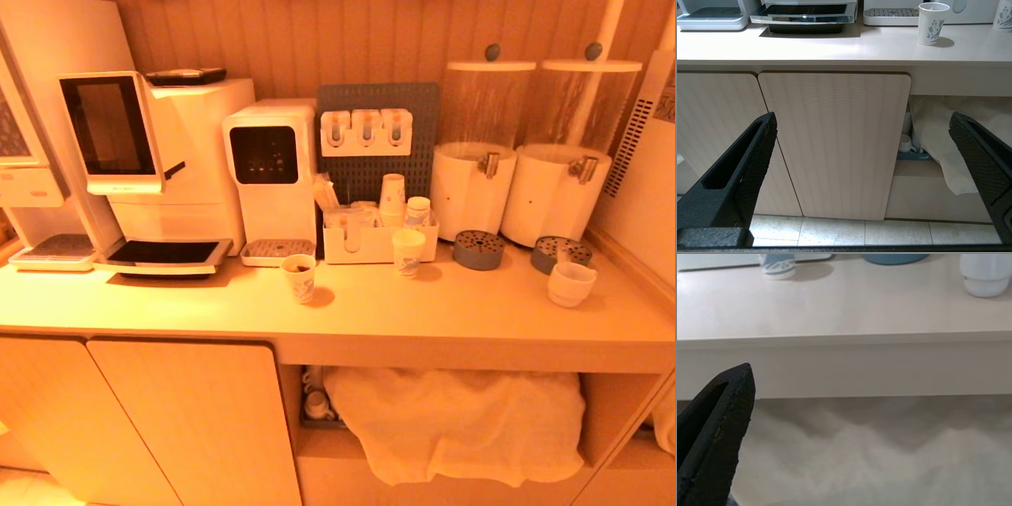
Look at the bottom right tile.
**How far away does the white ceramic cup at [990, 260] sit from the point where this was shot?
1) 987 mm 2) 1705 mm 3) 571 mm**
3) 571 mm

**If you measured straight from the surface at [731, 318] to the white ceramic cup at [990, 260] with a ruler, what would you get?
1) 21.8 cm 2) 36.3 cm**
2) 36.3 cm

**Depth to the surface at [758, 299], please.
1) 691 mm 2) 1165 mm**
1) 691 mm

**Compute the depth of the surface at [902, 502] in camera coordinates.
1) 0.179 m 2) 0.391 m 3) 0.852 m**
3) 0.852 m

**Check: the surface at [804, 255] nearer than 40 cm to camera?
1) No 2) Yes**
1) No

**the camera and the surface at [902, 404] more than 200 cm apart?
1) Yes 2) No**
2) No

